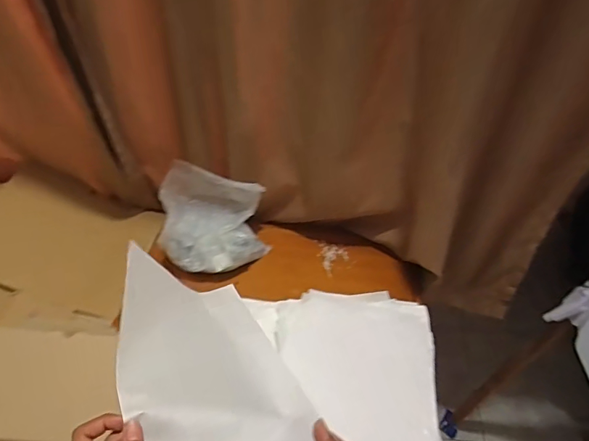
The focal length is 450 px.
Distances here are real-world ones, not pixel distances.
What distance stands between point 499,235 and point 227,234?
518 millimetres

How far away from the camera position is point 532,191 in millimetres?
762

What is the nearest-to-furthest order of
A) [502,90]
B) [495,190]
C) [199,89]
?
[502,90]
[199,89]
[495,190]

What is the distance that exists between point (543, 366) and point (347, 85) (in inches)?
51.34

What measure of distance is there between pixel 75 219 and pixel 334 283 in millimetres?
556

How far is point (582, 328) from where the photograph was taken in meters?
0.869

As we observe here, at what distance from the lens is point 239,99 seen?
0.727 meters

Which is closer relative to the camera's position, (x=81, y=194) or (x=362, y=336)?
(x=362, y=336)

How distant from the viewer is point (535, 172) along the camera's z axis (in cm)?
74.0

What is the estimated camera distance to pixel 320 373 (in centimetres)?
75.3

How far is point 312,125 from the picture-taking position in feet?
2.478

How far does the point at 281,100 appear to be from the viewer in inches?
28.44

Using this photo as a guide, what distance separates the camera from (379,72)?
0.683 meters

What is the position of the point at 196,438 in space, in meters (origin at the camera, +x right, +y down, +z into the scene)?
(-0.099, 0.221, 0.455)

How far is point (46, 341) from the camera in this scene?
0.660m

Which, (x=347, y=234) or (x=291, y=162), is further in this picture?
(x=347, y=234)

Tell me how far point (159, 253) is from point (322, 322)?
37.2 cm

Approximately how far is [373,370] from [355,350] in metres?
0.043

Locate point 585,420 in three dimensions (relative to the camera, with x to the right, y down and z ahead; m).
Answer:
(0.935, 0.643, 1.445)

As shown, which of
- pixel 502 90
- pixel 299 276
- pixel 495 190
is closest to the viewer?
pixel 502 90

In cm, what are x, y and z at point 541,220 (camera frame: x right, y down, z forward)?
(43.4, -0.1, 79.0)

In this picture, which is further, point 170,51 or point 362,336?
point 362,336

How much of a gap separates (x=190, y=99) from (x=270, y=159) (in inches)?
7.24
